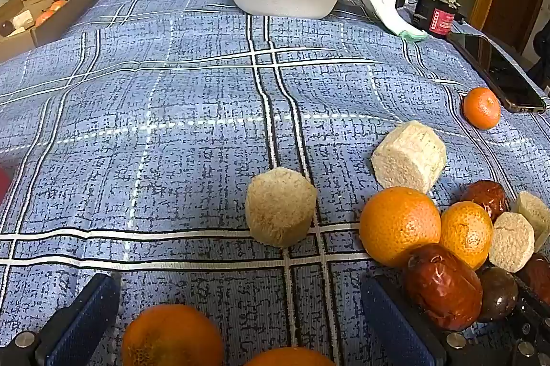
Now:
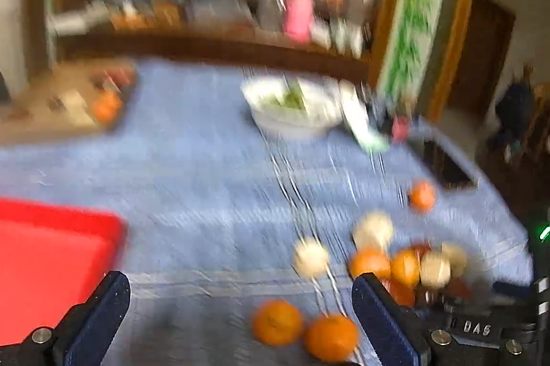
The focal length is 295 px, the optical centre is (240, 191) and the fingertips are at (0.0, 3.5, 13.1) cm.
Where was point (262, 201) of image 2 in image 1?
[217, 106]
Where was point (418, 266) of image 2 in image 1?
[490, 233]
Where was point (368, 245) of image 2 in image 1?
[402, 182]
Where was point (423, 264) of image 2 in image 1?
[498, 229]
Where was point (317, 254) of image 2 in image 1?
[297, 199]
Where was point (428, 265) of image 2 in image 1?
[505, 231]
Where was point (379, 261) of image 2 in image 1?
[422, 214]
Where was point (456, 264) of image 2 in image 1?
[538, 229]
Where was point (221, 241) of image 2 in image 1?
[129, 172]
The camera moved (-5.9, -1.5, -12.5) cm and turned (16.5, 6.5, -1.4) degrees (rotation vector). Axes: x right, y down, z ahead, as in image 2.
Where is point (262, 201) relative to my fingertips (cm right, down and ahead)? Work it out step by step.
Match in image 1: (217, 106)
Lens distortion: small
Corrected for the turn = (217, 106) rotated by (-16.5, -6.5, 1.4) degrees = (185, 192)
Parallax in x = 185 - 262 = -77 px
Pixels from centre = 185 - 240 = -55 px
Depth = (focal length * move right - pixels from centre * move ahead) / parallax = (295 * (-5.9) - (-55) * (-12.5)) / (-77) = (-1740.5 - 687.5) / (-77) = -2428 / (-77) = 31.5 cm
Right of the camera = (x - centre x) * depth / focal length = (262 - 240) * 31.5 / 295 = 2.3 cm
Down from the camera = (y - centre y) * depth / focal length = (201 - 191) * 31.5 / 295 = 1.1 cm
From the fingertips = (right, down, depth) - fingertips = (2.3, 1.1, 31.5) - (0.0, 3.5, 13.1) = (2.3, -2.4, 18.4) cm
Between the fingers? no
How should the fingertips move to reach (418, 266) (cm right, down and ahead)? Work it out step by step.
Match in image 1: (490, 233)
Lens distortion: too large to triangulate
Depth by eye ~ 22.4 cm
Right of the camera ~ 16.0 cm
Down from the camera ~ 6.8 cm
From the fingertips = (right, down, depth) - fingertips = (16.0, 6.8, 22.4) - (0.0, 3.5, 13.1) = (16.0, 3.3, 9.3) cm
Between the fingers? no
